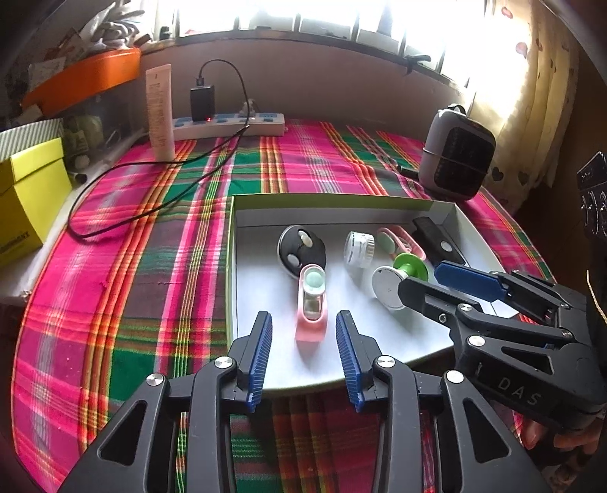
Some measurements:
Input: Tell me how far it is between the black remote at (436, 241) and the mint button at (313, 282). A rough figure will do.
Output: 13cm
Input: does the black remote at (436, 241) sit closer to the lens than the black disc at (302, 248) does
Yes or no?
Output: no
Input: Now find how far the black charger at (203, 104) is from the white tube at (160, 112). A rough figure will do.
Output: 13cm
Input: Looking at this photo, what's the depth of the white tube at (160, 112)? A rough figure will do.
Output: 22cm
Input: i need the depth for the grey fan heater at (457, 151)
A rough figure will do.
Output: 25cm
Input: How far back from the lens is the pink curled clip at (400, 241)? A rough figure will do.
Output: 19cm
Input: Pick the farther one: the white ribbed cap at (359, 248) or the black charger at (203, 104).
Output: the black charger
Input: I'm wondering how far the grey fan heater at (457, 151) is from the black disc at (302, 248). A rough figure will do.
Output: 27cm
